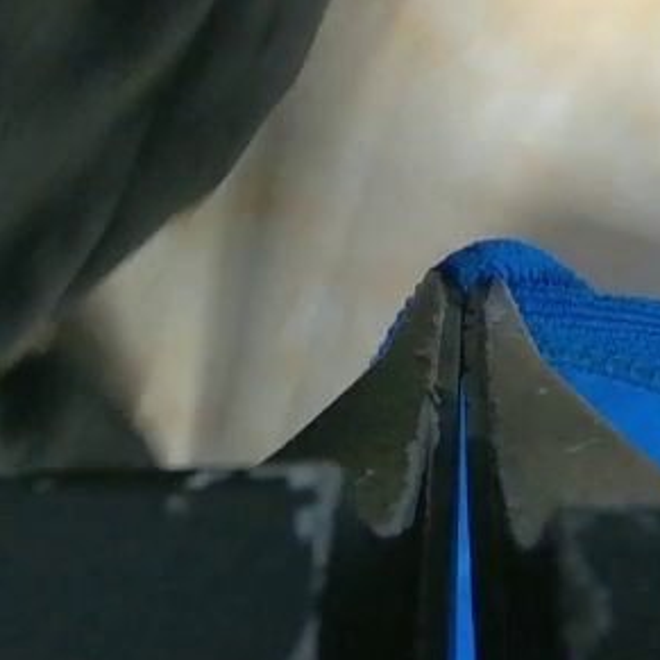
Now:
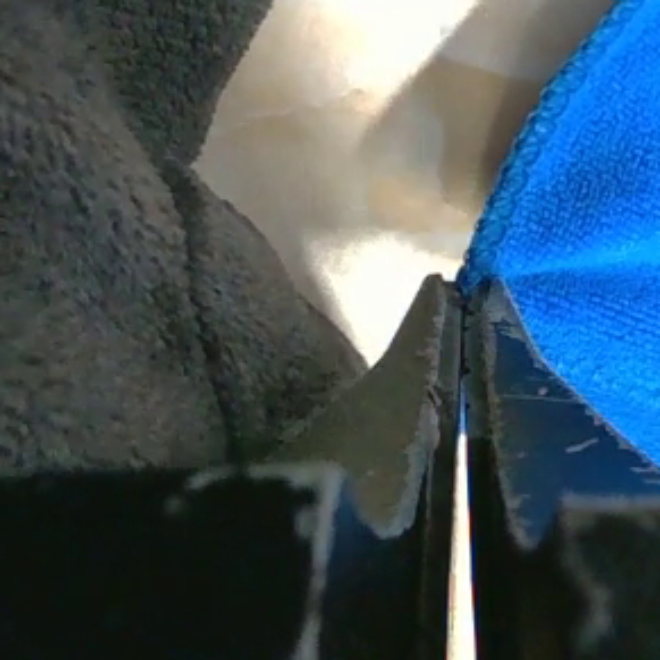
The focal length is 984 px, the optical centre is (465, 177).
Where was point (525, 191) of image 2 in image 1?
out of view
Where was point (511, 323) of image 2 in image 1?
on the gripper
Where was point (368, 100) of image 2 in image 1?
hidden
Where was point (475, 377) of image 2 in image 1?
on the gripper
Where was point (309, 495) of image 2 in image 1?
on the gripper
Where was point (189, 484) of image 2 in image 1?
on the gripper
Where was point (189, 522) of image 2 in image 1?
on the gripper
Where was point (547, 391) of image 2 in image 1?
on the gripper
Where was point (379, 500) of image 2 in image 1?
on the gripper
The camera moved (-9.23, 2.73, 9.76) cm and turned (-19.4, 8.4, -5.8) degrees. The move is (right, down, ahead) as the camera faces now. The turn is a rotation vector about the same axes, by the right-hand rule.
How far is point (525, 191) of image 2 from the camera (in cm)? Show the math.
Match in image 1: out of view, so can't triangulate
Depth ≈ 15.4 cm
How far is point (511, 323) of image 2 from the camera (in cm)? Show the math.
Match in image 1: it moves with the camera, so can't triangulate
Depth ≈ 12.3 cm
